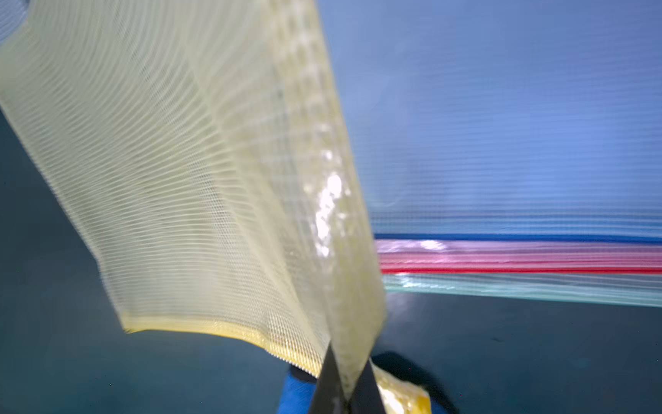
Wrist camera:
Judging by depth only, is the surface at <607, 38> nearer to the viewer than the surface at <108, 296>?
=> yes
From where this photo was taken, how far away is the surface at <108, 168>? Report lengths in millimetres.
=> 211
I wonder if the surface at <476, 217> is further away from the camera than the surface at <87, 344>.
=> no
